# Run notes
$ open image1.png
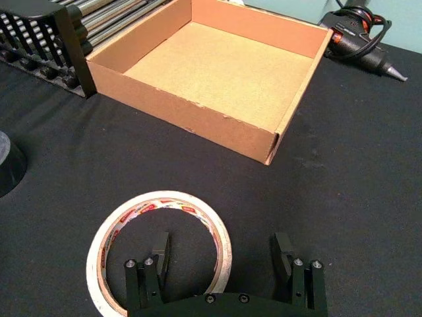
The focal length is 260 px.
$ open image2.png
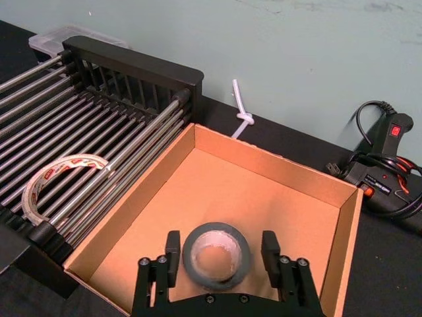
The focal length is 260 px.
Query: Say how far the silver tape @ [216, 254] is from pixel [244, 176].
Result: approximately 0.101 m
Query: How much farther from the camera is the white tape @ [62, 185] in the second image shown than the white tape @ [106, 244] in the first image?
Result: 0.109 m
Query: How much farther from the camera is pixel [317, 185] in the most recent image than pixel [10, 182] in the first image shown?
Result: 0.082 m
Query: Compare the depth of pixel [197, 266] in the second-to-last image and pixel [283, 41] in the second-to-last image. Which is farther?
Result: pixel [283, 41] in the second-to-last image
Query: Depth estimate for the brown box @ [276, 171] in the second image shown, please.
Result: approximately 0.295 m
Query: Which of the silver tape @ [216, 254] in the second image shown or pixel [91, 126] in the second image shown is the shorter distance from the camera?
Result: the silver tape @ [216, 254] in the second image shown
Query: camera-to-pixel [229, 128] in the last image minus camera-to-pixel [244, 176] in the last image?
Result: approximately 0.057 m
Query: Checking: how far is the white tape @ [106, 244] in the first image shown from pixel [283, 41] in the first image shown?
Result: approximately 0.314 m
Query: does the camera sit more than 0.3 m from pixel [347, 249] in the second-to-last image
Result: no
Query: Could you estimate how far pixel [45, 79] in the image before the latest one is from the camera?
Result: approximately 0.279 m
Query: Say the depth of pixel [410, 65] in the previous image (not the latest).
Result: approximately 0.336 m
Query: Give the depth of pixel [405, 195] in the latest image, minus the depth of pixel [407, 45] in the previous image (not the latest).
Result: -0.109 m
